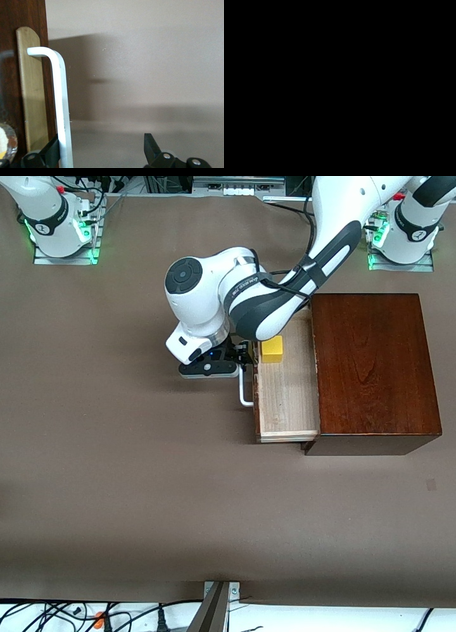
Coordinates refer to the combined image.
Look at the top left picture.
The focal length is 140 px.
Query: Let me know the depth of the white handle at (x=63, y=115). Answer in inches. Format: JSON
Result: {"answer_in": 4.9}
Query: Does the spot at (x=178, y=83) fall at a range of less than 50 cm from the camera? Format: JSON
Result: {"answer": true}
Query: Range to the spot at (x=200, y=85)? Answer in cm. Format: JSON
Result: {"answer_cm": 23.5}
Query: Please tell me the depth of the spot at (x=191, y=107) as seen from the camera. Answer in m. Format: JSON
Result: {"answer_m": 0.240}
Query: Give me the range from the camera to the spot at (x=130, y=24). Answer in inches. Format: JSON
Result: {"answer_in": 9.9}
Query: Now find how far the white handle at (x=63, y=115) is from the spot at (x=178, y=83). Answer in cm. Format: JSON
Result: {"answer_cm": 20.4}
